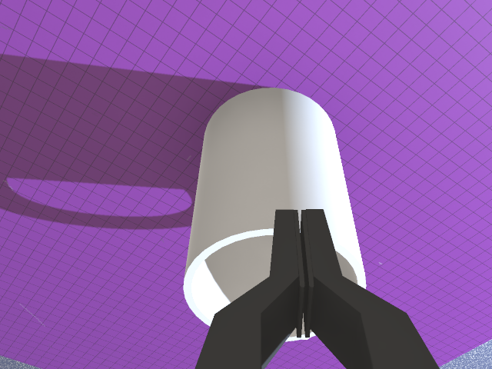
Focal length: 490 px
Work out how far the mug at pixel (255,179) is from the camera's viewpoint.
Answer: Approximately 182 mm.
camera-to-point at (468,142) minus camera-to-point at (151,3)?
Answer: 43 mm behind.
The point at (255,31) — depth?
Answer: The camera is 214 mm from the point at (255,31).
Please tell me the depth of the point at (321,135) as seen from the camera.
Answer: It's 216 mm away.
